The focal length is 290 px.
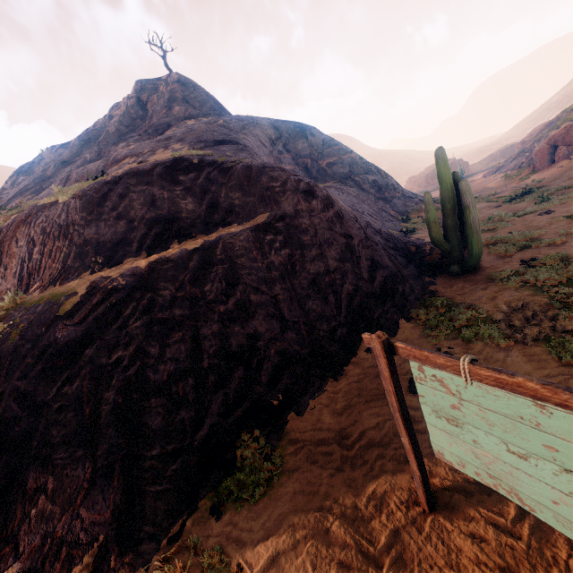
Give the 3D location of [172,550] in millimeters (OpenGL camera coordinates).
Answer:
(-1408, -3252, -3533)

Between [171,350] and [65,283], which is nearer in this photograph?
[171,350]

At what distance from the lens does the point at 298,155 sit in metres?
24.9

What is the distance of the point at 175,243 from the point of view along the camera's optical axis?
316 inches

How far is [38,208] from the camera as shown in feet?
33.6

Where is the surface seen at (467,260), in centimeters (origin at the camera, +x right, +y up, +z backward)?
(584, 85, -923)

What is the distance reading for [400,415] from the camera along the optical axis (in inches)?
118

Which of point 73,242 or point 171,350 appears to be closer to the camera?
point 171,350

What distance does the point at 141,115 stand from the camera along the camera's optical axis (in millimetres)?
27641

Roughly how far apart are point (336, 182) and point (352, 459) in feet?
75.5

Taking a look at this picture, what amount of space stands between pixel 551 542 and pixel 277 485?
3065 millimetres

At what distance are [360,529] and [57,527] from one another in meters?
3.99

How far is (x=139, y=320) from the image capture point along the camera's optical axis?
5.53 meters

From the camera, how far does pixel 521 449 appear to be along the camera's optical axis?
2.09m

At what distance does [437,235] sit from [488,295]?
2612mm

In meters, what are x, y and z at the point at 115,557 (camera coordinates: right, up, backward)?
(-2.13, -3.38, -3.57)

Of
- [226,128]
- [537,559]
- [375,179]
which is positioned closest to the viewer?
[537,559]

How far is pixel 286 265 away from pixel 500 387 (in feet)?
18.8

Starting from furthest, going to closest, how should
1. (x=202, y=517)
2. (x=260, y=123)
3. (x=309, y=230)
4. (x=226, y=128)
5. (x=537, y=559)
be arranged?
1. (x=260, y=123)
2. (x=226, y=128)
3. (x=309, y=230)
4. (x=202, y=517)
5. (x=537, y=559)

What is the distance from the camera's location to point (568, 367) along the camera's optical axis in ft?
15.0

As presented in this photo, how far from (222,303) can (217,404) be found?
204 cm

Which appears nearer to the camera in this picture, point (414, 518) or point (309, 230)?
point (414, 518)

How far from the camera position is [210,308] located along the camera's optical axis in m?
6.05
